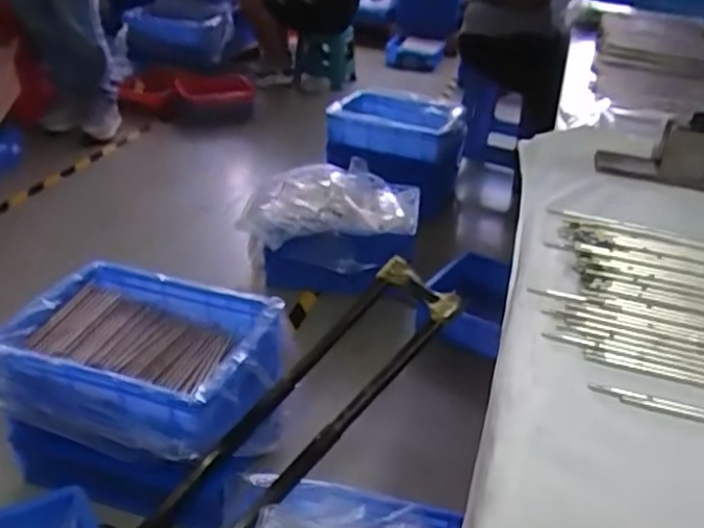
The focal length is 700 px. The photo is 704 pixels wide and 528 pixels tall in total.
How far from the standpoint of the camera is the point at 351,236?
174.3 centimetres

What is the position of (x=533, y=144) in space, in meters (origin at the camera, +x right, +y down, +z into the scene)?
(0.227, -0.150, 0.854)

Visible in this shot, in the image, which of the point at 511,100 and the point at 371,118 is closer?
the point at 371,118

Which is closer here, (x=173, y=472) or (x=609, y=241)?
(x=609, y=241)

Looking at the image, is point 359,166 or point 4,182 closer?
point 359,166

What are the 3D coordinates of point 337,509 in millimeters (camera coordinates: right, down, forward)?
(-22, 402, 1138)

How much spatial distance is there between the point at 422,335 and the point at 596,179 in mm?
408

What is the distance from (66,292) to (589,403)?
3.567ft

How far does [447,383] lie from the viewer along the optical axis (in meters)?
1.532

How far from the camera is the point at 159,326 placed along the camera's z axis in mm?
1310

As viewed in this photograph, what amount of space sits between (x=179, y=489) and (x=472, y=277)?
3.181 feet

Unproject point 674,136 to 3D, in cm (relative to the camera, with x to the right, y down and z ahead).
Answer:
(37.6, -14.9, 78.2)

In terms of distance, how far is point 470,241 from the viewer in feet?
8.295

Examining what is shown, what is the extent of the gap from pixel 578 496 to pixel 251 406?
826mm

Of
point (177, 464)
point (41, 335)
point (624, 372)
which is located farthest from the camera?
point (41, 335)

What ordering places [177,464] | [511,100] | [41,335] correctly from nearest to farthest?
1. [177,464]
2. [41,335]
3. [511,100]

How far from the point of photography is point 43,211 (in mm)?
2138

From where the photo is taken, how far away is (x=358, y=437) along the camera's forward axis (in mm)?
1360

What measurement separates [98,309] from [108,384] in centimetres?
22.7

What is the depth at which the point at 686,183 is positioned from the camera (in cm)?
78.5

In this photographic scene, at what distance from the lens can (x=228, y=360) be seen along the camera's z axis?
1.144 meters

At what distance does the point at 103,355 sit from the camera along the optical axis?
1257 mm

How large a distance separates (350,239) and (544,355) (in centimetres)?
125.3
